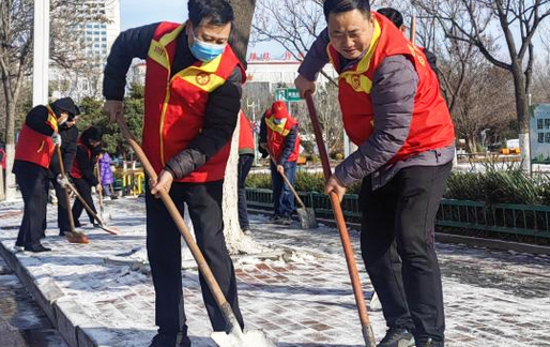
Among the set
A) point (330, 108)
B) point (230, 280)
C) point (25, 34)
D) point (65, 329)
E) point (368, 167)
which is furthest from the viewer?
point (330, 108)

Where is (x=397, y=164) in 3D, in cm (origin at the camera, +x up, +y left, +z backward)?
(4, -51, -385)

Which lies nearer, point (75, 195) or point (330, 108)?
point (75, 195)

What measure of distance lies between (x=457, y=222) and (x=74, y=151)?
4809 mm

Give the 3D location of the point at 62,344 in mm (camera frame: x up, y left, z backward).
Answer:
(-1011, 1265, -5709)

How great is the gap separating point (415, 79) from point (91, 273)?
456cm

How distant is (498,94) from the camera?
39.4 meters

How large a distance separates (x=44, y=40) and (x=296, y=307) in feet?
40.0

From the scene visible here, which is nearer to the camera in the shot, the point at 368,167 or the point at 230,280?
the point at 368,167

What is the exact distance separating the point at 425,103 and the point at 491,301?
247 cm

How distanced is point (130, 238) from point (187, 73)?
686cm

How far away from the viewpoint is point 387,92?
3.63 metres

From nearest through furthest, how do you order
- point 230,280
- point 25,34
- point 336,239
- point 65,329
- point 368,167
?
point 368,167 < point 230,280 < point 65,329 < point 336,239 < point 25,34

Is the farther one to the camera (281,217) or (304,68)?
(281,217)

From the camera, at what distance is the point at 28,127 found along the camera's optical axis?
924 centimetres

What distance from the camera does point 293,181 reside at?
554 inches

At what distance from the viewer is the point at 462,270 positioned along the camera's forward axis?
795 cm

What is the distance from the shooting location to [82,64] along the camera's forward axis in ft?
98.5

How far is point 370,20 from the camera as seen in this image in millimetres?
3739

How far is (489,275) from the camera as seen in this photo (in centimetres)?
756

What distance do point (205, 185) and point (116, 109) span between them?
67 centimetres

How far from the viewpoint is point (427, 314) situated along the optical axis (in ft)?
12.5

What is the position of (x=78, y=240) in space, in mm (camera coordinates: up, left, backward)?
(-718, 2134, -10308)
